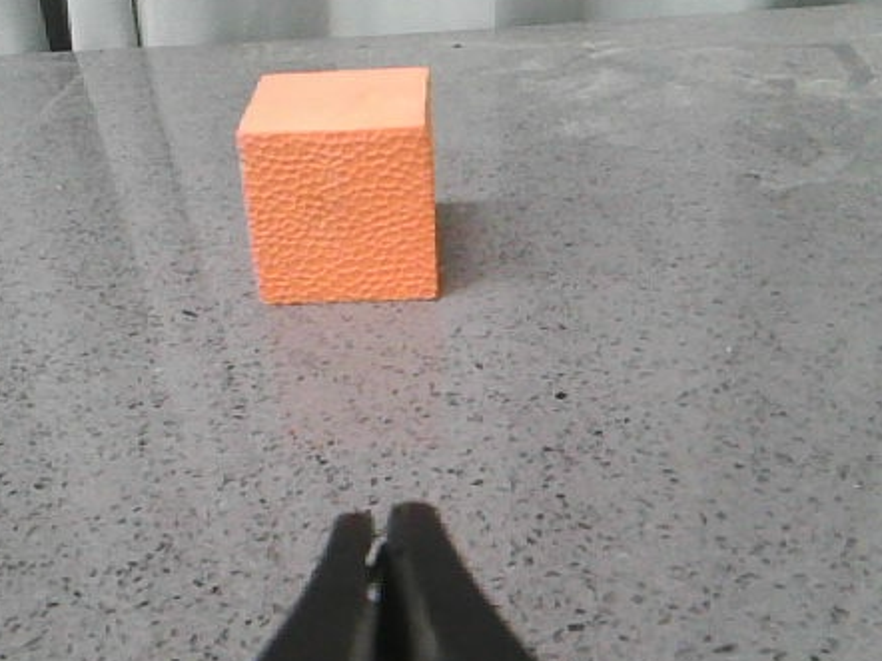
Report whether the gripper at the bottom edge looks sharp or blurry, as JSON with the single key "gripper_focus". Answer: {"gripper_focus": "blurry"}
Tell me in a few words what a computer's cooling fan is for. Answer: Preventing overheating
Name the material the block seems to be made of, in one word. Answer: Foam
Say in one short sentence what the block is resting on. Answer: The block is resting on a grey speckled surface.
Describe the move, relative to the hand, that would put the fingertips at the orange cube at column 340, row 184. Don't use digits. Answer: Two centimetres left; zero centimetres up; twenty centimetres forward
